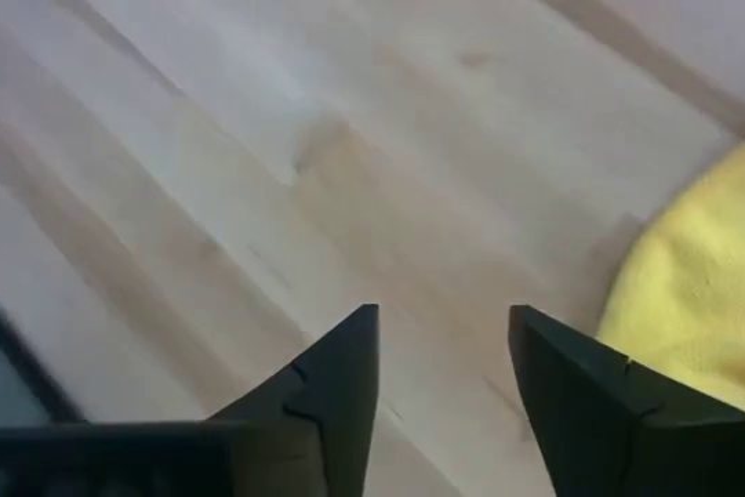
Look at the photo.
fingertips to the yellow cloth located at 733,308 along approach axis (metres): 0.051
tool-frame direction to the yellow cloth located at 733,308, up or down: down
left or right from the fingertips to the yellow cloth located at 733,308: right
